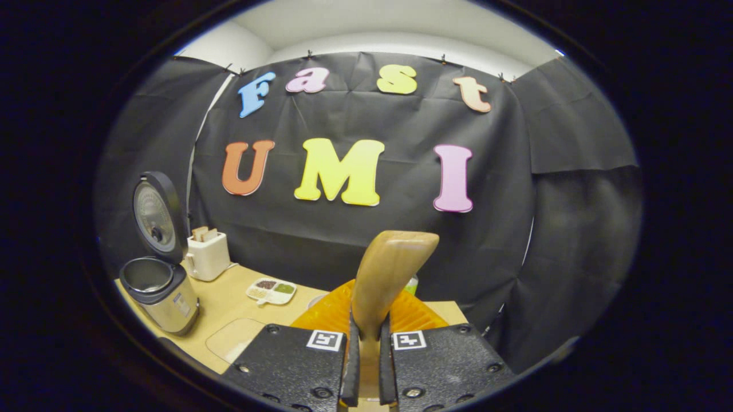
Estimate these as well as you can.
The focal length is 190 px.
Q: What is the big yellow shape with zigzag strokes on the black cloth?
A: It is a large letter M.
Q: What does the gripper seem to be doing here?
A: It seems to be holding up a wooden utensil over a table set with kitchen things.
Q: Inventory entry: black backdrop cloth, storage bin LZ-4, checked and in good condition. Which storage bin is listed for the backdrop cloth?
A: Bin LZ-4
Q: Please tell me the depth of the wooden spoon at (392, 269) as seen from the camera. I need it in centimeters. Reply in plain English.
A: The estimated depth of the wooden spoon at (392, 269) from the camera is 7.6 centimeters.
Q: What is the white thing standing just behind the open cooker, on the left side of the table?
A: It looks like a white toaster with slices of bread sticking out of the top.
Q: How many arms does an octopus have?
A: Eight arms
